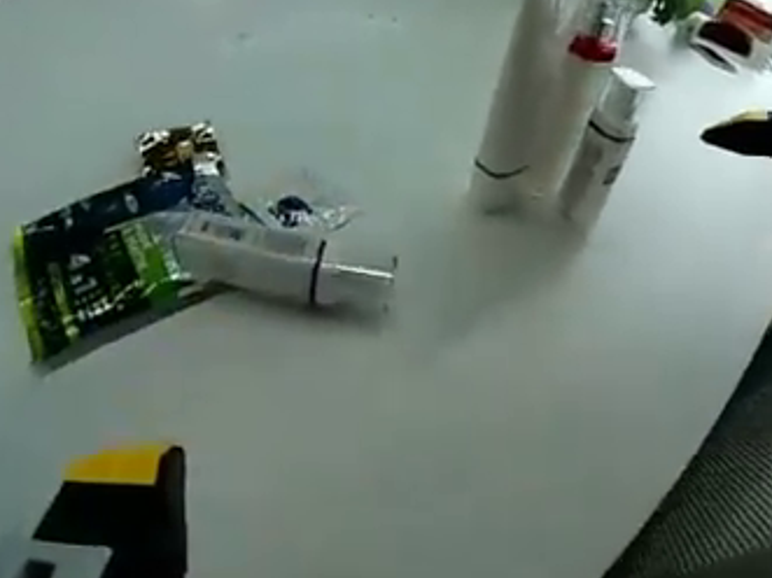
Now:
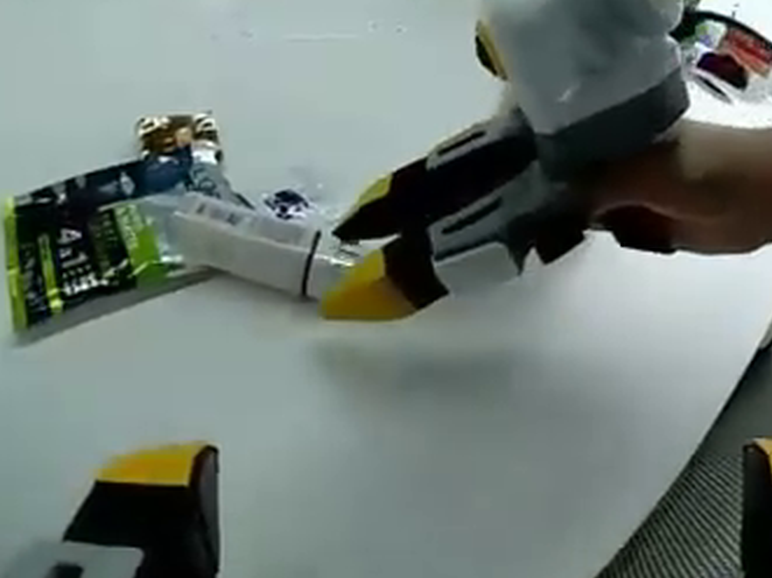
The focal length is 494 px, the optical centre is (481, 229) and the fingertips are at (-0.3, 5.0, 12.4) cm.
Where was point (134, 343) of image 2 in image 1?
[149, 365]
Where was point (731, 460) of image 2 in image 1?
[753, 431]
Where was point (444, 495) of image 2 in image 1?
[460, 491]
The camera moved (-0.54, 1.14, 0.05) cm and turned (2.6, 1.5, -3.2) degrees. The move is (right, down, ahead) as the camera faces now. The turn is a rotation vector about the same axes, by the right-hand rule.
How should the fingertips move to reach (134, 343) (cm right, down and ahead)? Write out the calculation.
Match in image 1: (149, 365)
Lens distortion: large, but it has little effect on this depth
Corrected for the turn = (149, 365) rotated by (-2.6, -1.5, 3.2) degrees = (117, 372)
Shift in y = 372 - 343 = 29 px
Pixels from centre = 372 - 229 = 143 px
Depth = (focal length * move down - pixels from centre * move ahead) / shift = (494 * 1.14 - 143 * 0.05) / 29 = (563.16 - 7.15) / 29 = 556.01 / 29 = 19.2 cm
Right of the camera: about -16.9 cm
Down from the camera: about 5.6 cm
Offset = (right, down, depth) - fingertips = (-16.9, 5.6, 19.2) - (-0.3, 5.0, 12.4) = (-16.6, 0.6, 6.8) cm
Would the fingertips close on that exact spot? no
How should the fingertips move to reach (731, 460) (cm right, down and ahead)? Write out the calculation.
Match in image 1: (753, 431)
Lens distortion: too large to triangulate
Depth by eye: about 24.9 cm
Right of the camera: about 15.2 cm
Down from the camera: about 14.1 cm
Offset = (right, down, depth) - fingertips = (15.2, 14.1, 24.9) - (-0.3, 5.0, 12.4) = (15.5, 9.1, 12.5) cm
Would the fingertips close on that exact spot? no
